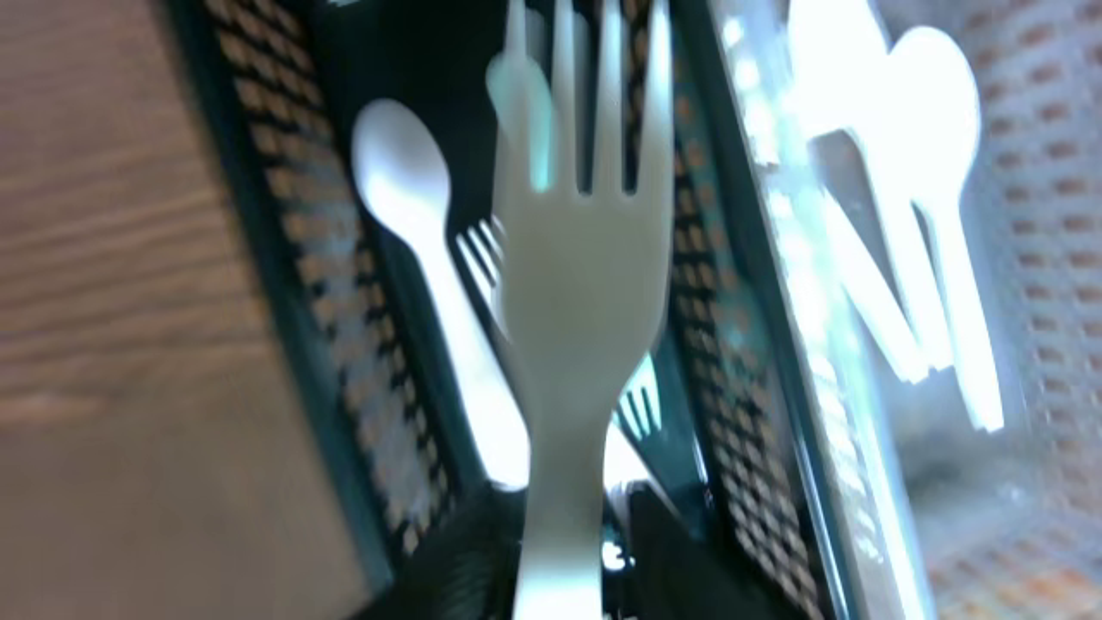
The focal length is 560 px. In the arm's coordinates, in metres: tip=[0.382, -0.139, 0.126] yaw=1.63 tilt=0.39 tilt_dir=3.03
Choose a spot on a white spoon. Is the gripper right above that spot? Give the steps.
White spoon: pixel (414, 190)
Going straight down, the gripper lands at: (529, 369)
Error right in the image ≈ -0.043 m
Error up in the image ≈ 0.069 m
Image right, in the arm's axes = (cos(yaw), sin(yaw)) = (cos(1.63), sin(1.63)) = (-0.059, 0.998)
Image up, in the arm's axes = (-sin(yaw), cos(yaw)) = (-0.998, -0.059)
Move = error right * image right + error up * image up = -0.043 * (-0.059, 0.998) + 0.069 * (-0.998, -0.059) = (-0.066, -0.047) m
Target = tip + move = (0.382, -0.139) + (-0.066, -0.047) = (0.316, -0.186) m
Length of the move = sqrt((-0.066)^2 + (-0.047)^2) = 0.081 m
Lined up (within 0.02 m)? 0.081 >= 0.02, so no
